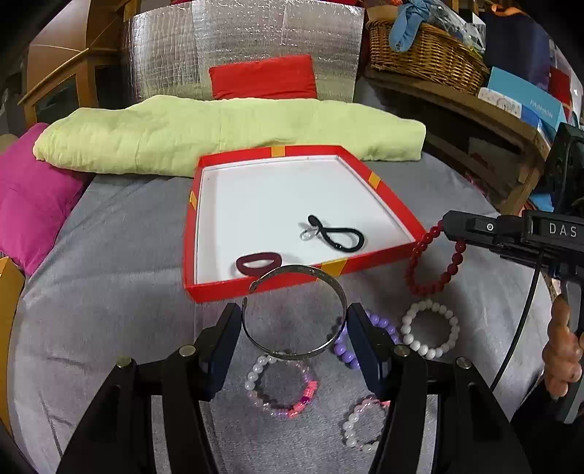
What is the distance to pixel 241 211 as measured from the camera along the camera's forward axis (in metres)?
0.280

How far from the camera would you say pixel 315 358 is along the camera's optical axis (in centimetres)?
16.3

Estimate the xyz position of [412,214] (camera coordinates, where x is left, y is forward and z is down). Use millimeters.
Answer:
(-151, 249, -45)

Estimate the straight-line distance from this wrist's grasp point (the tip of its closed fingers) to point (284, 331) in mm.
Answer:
60

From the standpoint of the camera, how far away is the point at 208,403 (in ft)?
0.430

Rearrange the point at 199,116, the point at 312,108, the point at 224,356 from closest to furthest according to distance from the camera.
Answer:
the point at 224,356, the point at 199,116, the point at 312,108

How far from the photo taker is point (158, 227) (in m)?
0.262

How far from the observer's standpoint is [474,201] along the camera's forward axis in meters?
0.381

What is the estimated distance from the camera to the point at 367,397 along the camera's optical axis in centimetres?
13.9

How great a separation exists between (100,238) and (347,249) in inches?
13.34

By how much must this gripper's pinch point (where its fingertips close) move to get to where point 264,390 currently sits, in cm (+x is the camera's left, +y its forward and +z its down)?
(2.0, 1.3, 7.1)

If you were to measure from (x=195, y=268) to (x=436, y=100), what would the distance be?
785 millimetres

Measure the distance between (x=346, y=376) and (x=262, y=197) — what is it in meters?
0.242

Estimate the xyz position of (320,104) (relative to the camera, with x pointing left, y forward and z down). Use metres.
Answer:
(-0.069, 0.444, -0.346)

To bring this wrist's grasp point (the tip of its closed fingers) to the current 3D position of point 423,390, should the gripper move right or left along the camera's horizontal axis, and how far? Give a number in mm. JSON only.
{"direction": "right", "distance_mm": 41}

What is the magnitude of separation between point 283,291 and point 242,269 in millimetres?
44

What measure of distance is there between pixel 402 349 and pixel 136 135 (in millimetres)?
430

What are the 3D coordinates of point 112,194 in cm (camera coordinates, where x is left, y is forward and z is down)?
(33.3, 31.0, -10.5)

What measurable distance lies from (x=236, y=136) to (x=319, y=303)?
1.020 feet

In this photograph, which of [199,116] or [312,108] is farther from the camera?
[312,108]

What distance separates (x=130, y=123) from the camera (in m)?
0.284

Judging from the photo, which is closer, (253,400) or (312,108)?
(253,400)

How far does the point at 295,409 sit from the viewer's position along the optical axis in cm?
13.2

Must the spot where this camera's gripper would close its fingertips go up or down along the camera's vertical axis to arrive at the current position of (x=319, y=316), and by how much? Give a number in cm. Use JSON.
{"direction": "down", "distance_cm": 2.3}

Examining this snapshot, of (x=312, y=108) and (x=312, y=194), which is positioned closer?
(x=312, y=194)

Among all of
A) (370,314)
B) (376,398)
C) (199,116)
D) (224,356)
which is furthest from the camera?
(199,116)

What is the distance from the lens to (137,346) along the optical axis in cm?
15.4
